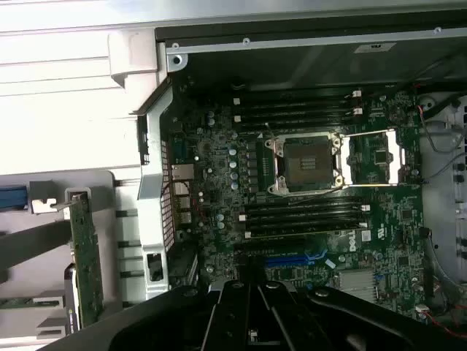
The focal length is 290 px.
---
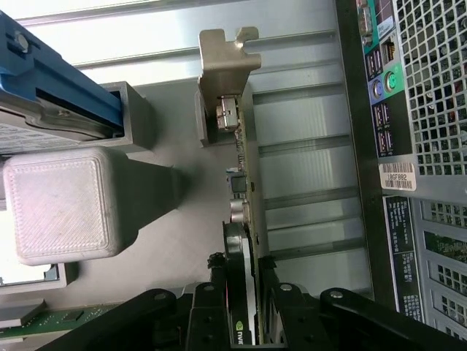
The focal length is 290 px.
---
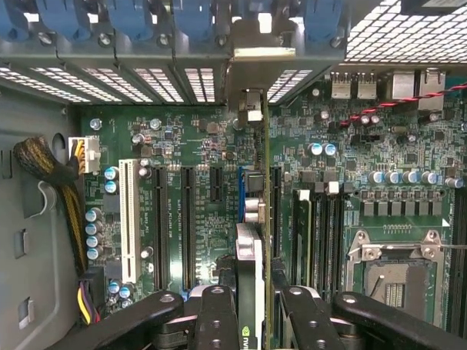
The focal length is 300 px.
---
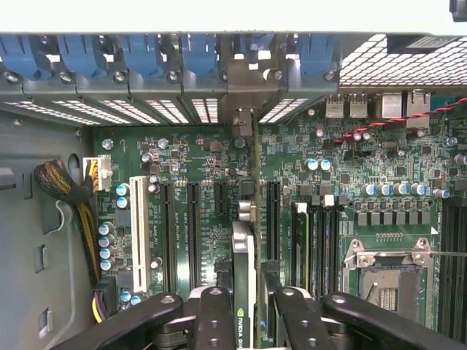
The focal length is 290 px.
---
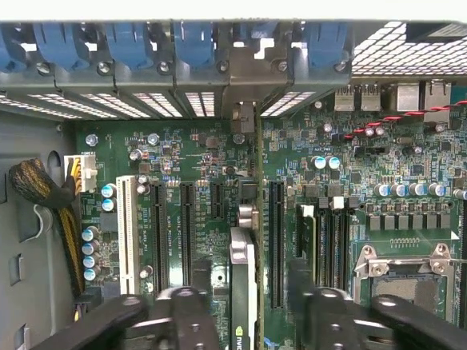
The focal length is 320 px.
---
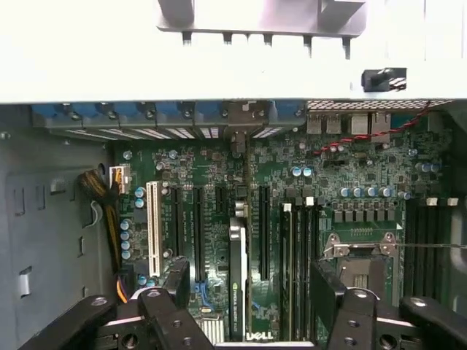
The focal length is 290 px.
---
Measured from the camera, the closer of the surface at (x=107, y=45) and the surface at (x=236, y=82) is the surface at (x=236, y=82).
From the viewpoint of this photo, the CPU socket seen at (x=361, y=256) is eleven inches away.
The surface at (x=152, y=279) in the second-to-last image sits nine inches from the camera.
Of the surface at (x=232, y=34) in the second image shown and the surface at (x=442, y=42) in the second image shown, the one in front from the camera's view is the surface at (x=442, y=42) in the second image shown.
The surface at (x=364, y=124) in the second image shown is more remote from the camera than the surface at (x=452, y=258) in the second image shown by one inch.
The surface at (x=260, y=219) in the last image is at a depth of eleven inches.
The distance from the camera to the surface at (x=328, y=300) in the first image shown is four inches.
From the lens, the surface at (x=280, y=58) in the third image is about four inches away.
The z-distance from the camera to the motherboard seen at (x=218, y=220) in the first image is fourteen inches.
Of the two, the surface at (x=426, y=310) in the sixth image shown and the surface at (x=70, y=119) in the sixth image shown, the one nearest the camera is the surface at (x=426, y=310) in the sixth image shown.
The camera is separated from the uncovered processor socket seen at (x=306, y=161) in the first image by fourteen inches.
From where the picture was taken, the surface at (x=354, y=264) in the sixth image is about eleven inches away.
